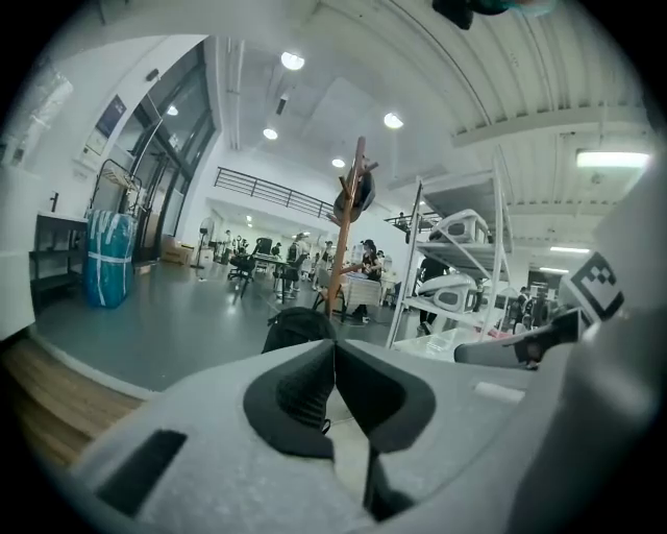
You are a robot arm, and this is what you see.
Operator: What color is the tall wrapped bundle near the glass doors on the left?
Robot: Blue
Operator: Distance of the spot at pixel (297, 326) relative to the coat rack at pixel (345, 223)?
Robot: 0.40 m
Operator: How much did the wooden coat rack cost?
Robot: The photo can't show what the coat rack cost, so I can't tell.
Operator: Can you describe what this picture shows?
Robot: A fisheye view from a gripper looks out over a large, bright indoor workspace with a wooden coat stand, a metal shelf unit, a wrapped bundle and people in the background.
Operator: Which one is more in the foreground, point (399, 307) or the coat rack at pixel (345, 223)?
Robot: the coat rack at pixel (345, 223)
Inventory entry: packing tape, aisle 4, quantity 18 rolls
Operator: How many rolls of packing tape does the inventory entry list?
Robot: The entry lists 18 rolls of packing tape.
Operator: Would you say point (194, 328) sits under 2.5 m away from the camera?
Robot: yes
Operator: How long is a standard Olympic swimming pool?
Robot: A standard Olympic swimming pool is 50 metres long.
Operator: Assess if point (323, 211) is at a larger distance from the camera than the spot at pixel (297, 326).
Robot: yes
